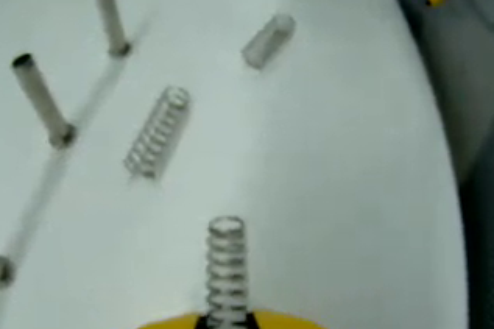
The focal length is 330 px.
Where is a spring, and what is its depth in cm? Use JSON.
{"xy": [228, 231], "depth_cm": 13.9}
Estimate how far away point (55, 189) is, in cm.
15.6
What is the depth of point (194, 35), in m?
0.23
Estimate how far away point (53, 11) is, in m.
0.27
